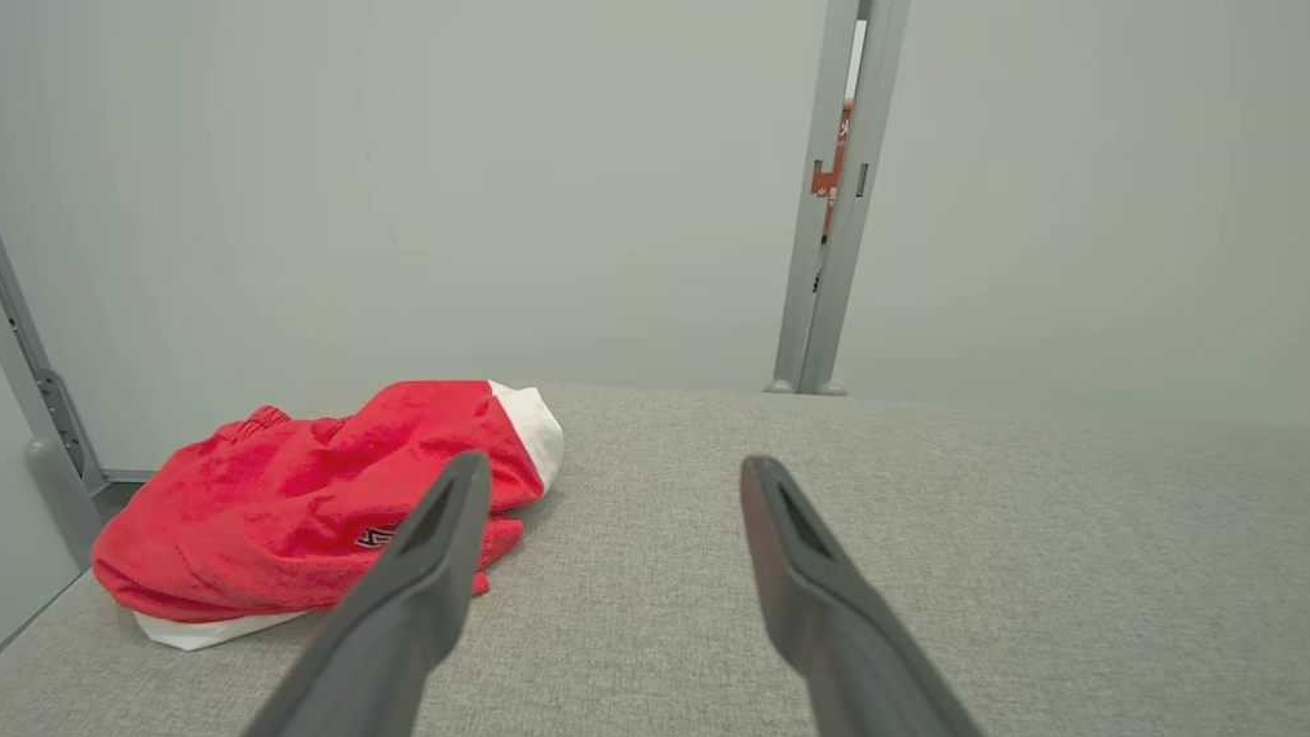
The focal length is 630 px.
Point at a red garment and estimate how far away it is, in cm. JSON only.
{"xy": [253, 530], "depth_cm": 25.1}
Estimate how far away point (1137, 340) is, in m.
0.75
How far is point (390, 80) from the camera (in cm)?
66.1
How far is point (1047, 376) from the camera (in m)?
0.78
